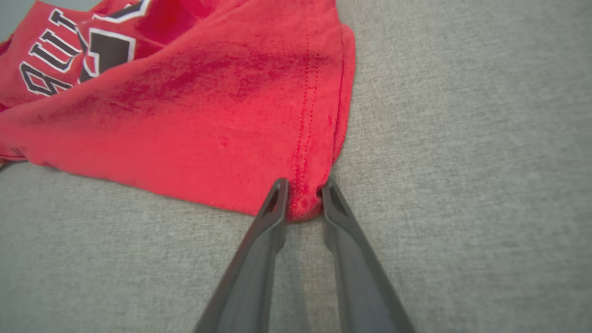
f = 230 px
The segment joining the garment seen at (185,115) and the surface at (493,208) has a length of 0.14 m.
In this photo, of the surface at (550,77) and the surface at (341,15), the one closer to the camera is the surface at (550,77).
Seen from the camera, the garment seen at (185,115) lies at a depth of 0.12 m.
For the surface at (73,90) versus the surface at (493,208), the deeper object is the surface at (73,90).
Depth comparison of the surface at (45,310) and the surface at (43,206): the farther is the surface at (43,206).
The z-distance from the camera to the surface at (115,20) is 0.13 m.
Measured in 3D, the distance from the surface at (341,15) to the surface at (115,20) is 0.13 m.
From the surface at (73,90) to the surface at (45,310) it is 0.12 m.
